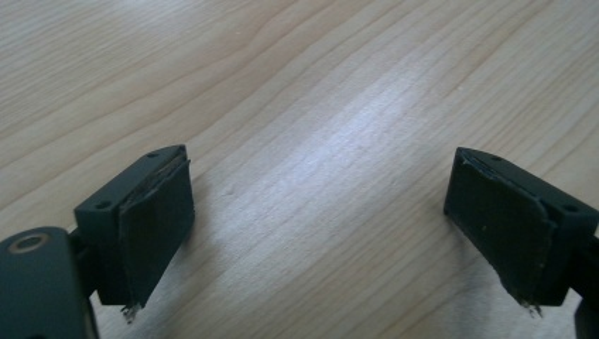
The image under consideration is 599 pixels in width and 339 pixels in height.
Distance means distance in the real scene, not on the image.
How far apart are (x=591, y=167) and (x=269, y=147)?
0.121 metres

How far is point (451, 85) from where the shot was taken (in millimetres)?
125

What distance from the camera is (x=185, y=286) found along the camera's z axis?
94 millimetres

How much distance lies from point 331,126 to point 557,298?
8.0cm

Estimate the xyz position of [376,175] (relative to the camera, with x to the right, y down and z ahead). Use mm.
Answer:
(27, 2, 110)

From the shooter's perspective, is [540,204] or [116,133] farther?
[116,133]

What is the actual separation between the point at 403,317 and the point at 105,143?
0.117 m

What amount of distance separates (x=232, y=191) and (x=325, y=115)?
45 millimetres

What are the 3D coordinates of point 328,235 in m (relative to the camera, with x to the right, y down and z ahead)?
(0.009, 0.022, 0.101)

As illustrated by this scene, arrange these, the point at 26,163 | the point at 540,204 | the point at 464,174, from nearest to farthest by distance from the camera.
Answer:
the point at 540,204, the point at 464,174, the point at 26,163

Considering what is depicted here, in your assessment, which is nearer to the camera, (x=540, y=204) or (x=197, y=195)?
(x=540, y=204)

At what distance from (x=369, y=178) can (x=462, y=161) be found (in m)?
0.032

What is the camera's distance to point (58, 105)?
4.50 inches

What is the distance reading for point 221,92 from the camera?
0.119 m

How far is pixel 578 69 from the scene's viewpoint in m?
0.131

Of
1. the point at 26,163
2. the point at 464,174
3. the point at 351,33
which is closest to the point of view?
the point at 464,174

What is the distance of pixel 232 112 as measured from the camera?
0.116 meters

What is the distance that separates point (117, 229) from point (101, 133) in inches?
2.63

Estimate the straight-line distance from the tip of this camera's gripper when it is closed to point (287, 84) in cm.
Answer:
3.4

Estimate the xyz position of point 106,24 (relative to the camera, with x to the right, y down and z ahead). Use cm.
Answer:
(-8.2, -6.2, 12.9)

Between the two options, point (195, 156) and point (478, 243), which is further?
point (195, 156)

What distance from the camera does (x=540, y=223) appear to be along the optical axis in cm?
6.3

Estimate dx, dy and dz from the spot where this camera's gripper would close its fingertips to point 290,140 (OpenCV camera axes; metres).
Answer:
(-0.008, -0.006, 0.006)

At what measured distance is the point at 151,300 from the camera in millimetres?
92

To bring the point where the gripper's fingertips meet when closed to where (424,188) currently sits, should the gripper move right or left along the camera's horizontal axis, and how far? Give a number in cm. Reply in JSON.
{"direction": "right", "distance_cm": 4.0}

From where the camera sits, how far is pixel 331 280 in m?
0.096

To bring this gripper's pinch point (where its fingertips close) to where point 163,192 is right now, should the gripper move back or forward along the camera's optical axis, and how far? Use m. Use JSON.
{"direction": "back", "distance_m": 0.033}
